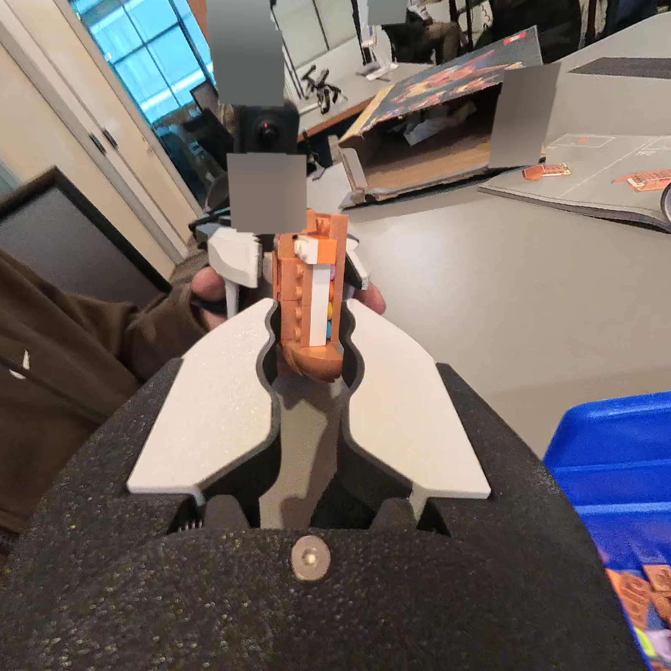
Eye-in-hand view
1. Check the photo: how much farther is the box @ column 431, row 132 than the surface at column 27, row 520? Round it. Answer in a sentence.
The distance from the camera to the box @ column 431, row 132 exceeds that to the surface at column 27, row 520 by 40 centimeters.
2. Please estimate how far the surface at column 74, row 474 lies from the booklet @ column 603, row 176. Round it. Answer in a sentence.
The 3D distance between the surface at column 74, row 474 and the booklet @ column 603, row 176 comes to 44 centimeters.
3. What depth does the camera see the surface at column 543, row 427 at? Round it. Answer in a sentence.
Seen from the camera, the surface at column 543, row 427 lies at a depth of 20 centimeters.
4. Report the point-to-point distance between the grey table @ column 495, row 293 and the box @ column 431, row 132. Round it. Answer in a sentence.
The grey table @ column 495, row 293 and the box @ column 431, row 132 are 44 centimeters apart.
5. Is it the case that the booklet @ column 603, row 176 lies farther from the camera than the grey table @ column 495, row 293? Yes or no?
yes
